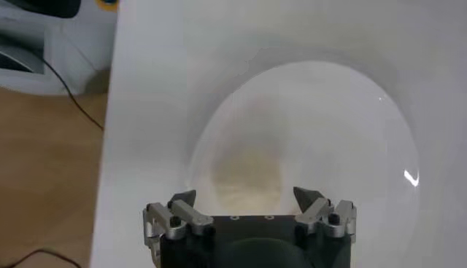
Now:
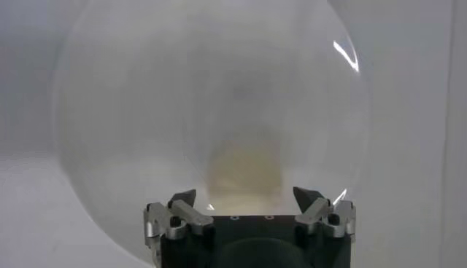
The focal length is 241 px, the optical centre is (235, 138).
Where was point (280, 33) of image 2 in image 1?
[351, 122]
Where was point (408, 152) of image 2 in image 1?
[454, 227]
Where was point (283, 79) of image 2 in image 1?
[350, 159]
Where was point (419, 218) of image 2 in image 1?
out of view
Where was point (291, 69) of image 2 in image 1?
[357, 151]
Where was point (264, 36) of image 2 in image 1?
[339, 124]
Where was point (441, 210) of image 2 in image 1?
out of view
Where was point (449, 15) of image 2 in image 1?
out of view
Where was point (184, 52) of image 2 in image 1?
[278, 136]
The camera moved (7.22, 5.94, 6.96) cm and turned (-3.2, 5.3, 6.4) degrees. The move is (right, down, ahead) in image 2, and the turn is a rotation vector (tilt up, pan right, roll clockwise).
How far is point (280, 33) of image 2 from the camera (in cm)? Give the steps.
Same point in image 1: (351, 122)
Lens distortion: small
With the camera's turn undone = (351, 122) rotated by (3.2, -5.3, -6.4) degrees = (322, 98)
Parallax in y = 98 - 33 = 65 px
Pixels from centre = 98 - 138 = -40 px
Depth = (focal length * move down - pixels from centre * move ahead) / parallax = (241 * 5.94 - (-40) * 6.96) / 65 = (1431.54 - (-278.4)) / 65 = 1709.94 / 65 = 26.3 cm
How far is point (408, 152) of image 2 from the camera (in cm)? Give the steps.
Same point in image 1: (454, 227)
Lens distortion: small
With the camera's turn undone = (454, 227) rotated by (3.2, -5.3, -6.4) degrees = (420, 185)
Parallax in y = 185 - 152 = 33 px
Pixels from centre = 185 - 138 = 47 px
Depth = (focal length * move down - pixels from centre * move ahead) / parallax = (241 * 5.94 - 47 * 6.96) / 33 = (1431.54 - 327.12) / 33 = 1104.42 / 33 = 33.5 cm
